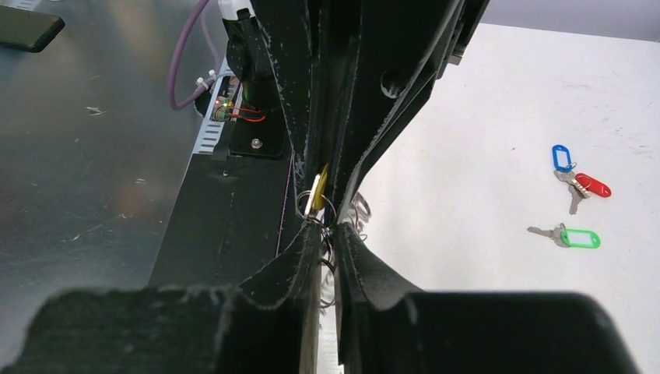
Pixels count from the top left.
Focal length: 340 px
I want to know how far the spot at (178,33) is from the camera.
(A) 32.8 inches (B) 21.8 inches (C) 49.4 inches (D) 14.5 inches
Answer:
B
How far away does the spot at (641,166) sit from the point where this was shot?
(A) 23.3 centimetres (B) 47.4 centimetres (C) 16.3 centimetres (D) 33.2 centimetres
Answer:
B
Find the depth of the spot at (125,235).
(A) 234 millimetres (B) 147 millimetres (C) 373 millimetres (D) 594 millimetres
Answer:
C
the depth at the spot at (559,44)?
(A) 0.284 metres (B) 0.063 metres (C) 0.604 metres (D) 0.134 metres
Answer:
C
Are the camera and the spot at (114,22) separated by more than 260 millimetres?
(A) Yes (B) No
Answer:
A
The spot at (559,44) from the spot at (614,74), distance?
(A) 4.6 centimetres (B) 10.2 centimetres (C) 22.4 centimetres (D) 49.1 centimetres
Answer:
B
